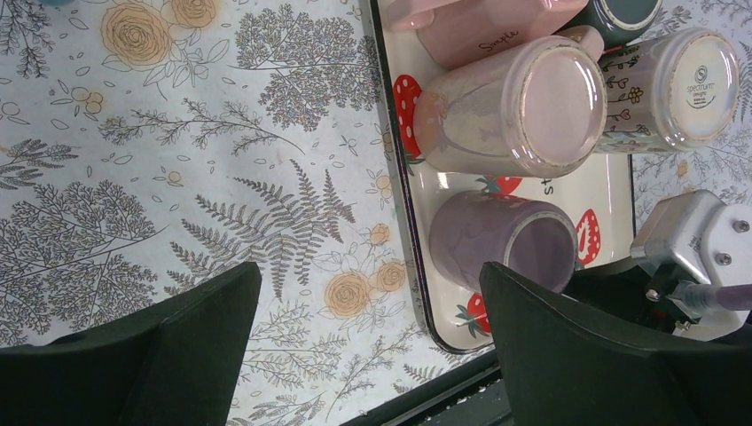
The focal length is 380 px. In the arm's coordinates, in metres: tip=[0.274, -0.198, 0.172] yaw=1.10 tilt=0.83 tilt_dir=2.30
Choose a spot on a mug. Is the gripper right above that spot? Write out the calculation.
Mug: at (507, 230)
Spot straight below the gripper: (296, 219)
Gap right in the picture ≈ 0.133 m
Gap up in the picture ≈ -0.003 m
Picture right, in the arm's axes = (cos(yaw), sin(yaw)) = (cos(1.10), sin(1.10)) = (0.454, 0.891)
Picture up, in the arm's axes = (-sin(yaw), cos(yaw)) = (-0.891, 0.454)
Move = gap right * picture right + gap up * picture up = 0.133 * (0.454, 0.891) + (-0.003) * (-0.891, 0.454) = (0.063, 0.117) m
New position = tip + move = (0.274, -0.198) + (0.063, 0.117) = (0.337, -0.081) m
Distance to move = sqrt(0.063^2 + 0.117^2) = 0.133 m
Lined up (within 0.02 m)? 0.133 >= 0.02, so no
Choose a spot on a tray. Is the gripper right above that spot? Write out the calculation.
Tray: at (591, 193)
Spot straight below the gripper: (296, 219)
Gap right in the picture ≈ 0.308 m
Gap up in the picture ≈ 0.018 m
Picture right, in the arm's axes = (cos(yaw), sin(yaw)) = (cos(1.10), sin(1.10)) = (0.454, 0.891)
Picture up, in the arm's axes = (-sin(yaw), cos(yaw)) = (-0.891, 0.454)
Move = gap right * picture right + gap up * picture up = 0.308 * (0.454, 0.891) + 0.018 * (-0.891, 0.454) = (0.124, 0.283) m
New position = tip + move = (0.274, -0.198) + (0.124, 0.283) = (0.398, 0.085) m
Distance to move = sqrt(0.124^2 + 0.283^2) = 0.309 m
Lined up (within 0.02 m)? 0.309 >= 0.02, so no
